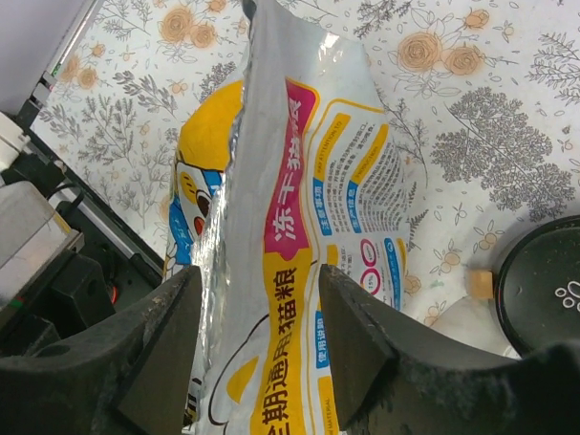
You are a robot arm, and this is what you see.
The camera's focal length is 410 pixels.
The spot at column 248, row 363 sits 7.6 inches from the camera.
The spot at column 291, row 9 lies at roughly 17.5 inches from the camera.
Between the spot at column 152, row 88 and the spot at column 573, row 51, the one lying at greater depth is the spot at column 152, row 88.
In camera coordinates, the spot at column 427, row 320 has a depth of 15.3 inches.
